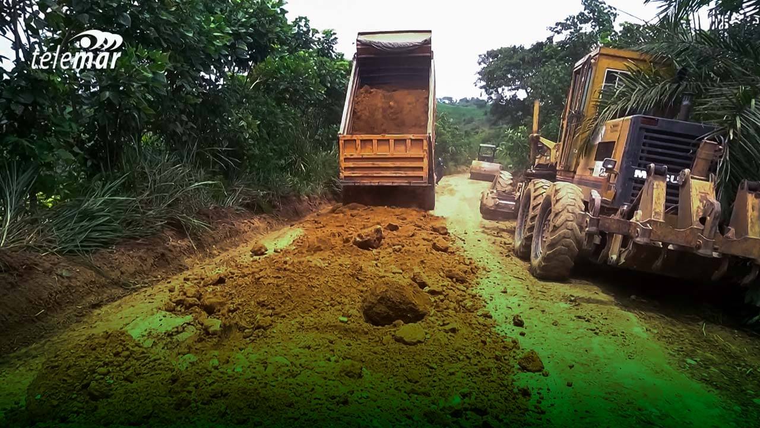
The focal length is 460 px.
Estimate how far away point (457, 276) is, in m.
4.719
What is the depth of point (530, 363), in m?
2.959
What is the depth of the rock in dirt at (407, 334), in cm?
321.5
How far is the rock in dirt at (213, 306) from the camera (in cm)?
370.1
